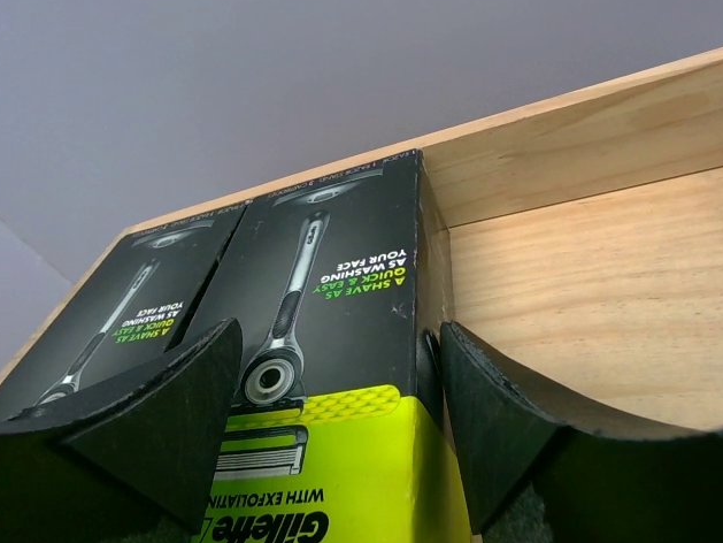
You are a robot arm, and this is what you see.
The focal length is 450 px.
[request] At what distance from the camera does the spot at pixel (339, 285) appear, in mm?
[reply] 162 mm
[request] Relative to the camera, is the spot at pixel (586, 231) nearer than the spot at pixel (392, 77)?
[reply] yes
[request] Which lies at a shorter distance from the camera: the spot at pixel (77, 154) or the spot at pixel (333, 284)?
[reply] the spot at pixel (333, 284)
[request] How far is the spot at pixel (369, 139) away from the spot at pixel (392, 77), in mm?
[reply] 48 mm
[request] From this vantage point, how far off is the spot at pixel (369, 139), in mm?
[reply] 327 mm
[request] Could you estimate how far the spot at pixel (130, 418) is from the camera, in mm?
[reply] 75 mm
